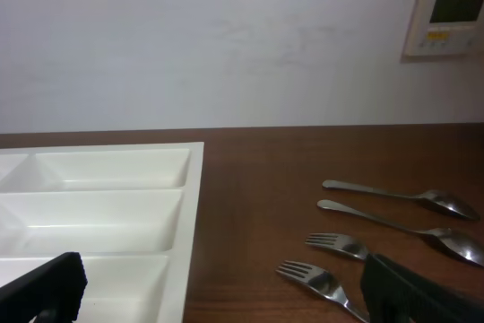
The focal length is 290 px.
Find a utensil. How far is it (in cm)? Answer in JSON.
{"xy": [303, 273], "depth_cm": 28.7}
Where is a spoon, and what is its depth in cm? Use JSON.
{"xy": [446, 239], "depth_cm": 31.4}
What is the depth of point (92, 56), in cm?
56.4
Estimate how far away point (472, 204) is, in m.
0.379
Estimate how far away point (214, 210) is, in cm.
38.7
